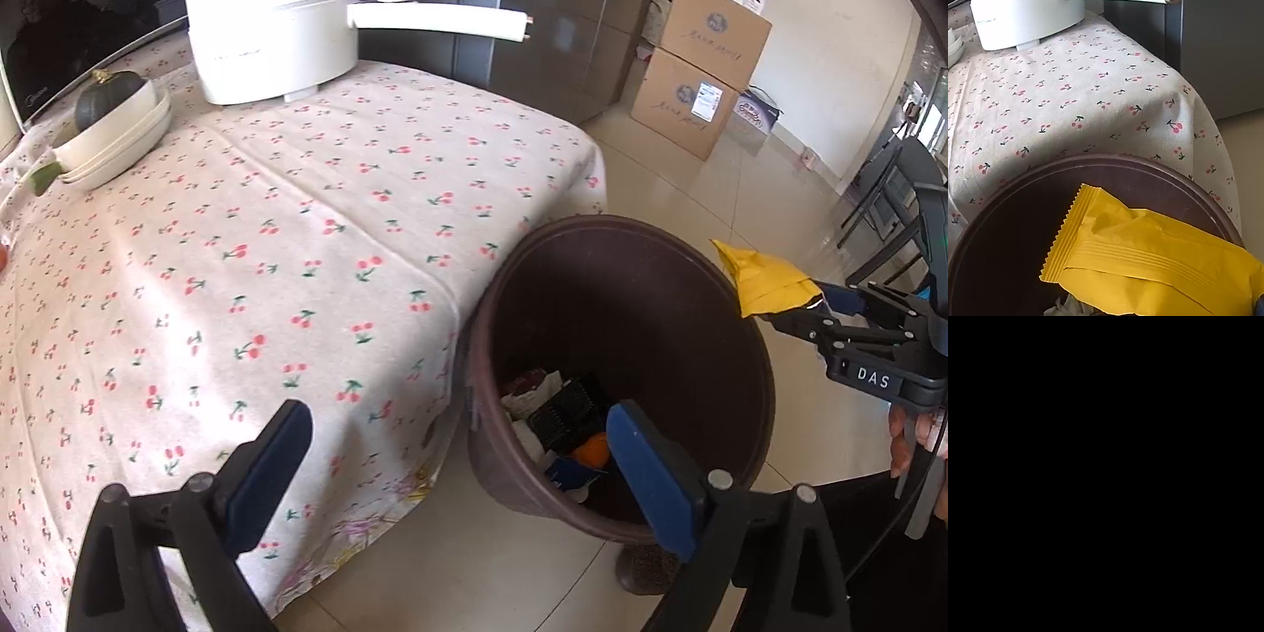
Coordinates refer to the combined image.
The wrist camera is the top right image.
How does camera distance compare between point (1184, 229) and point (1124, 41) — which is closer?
point (1184, 229)

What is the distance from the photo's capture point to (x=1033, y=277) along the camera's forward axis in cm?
33.1

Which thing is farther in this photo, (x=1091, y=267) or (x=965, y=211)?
(x=965, y=211)

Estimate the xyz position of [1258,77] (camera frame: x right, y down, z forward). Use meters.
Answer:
(0.331, -0.202, 0.587)

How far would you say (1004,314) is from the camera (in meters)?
0.277

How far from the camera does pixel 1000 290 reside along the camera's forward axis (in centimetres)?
28.0

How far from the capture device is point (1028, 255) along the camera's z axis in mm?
313

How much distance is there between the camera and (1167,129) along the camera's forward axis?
311mm

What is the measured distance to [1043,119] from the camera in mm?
287

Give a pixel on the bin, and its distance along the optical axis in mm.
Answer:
(1004, 264), 287 mm

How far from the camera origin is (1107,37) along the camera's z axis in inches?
17.89

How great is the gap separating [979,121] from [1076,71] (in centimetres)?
13.3

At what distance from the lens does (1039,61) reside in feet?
1.387

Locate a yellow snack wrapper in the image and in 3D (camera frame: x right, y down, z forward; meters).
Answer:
[1164, 264], at (0.021, 0.039, 0.101)

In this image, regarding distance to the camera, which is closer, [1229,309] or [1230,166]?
[1229,309]

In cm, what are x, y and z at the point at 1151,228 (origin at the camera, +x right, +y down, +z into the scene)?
(1.9, 3.0, 11.8)

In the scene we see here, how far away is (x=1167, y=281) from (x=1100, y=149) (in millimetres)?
207

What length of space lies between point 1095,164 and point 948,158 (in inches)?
6.42

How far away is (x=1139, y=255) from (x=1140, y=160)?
0.517ft
